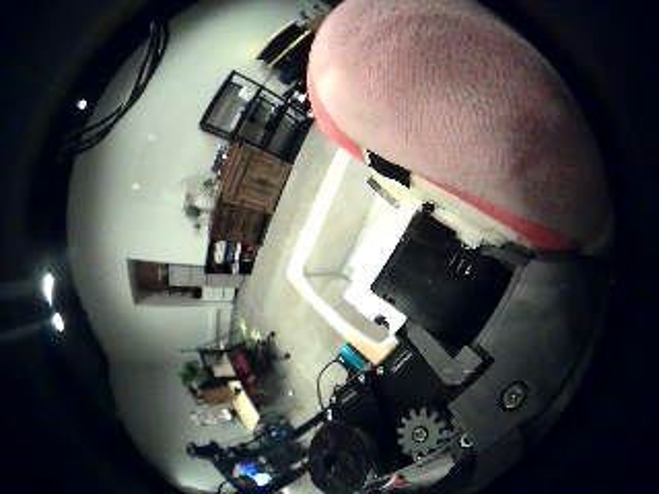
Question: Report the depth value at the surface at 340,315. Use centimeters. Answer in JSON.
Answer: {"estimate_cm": 26.5}

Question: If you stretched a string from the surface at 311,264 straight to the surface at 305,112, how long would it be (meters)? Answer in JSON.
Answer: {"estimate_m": 2.657}

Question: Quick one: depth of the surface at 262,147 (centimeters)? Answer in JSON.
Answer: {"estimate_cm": 188.5}

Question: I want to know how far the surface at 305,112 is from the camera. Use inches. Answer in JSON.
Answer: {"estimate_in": 77.2}

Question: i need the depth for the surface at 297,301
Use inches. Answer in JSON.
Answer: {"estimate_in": 68.0}

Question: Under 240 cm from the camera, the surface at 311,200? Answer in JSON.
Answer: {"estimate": true}

